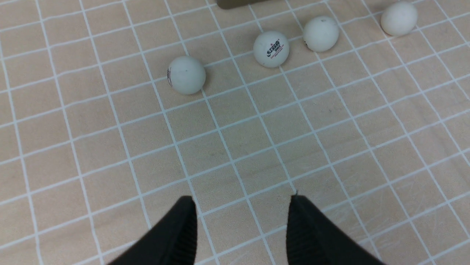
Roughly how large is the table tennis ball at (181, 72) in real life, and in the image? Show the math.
Actual size ≈ 3.9 cm
Edges: (169, 66), (203, 83)
Size in the image = √((203 - 169)² + (83 - 66)²) = 38 px
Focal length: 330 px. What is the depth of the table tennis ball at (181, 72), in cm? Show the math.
Depth = focal length · actual size / size in the image = 330 · 3.9 / 38 = 33.9 cm
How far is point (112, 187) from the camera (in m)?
0.324
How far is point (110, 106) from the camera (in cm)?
35.4
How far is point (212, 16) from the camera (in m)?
0.406
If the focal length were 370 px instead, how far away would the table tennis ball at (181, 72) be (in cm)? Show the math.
Depth = focal length · actual size / size in the image = 370 · 3.9 / 38 = 38.0 cm
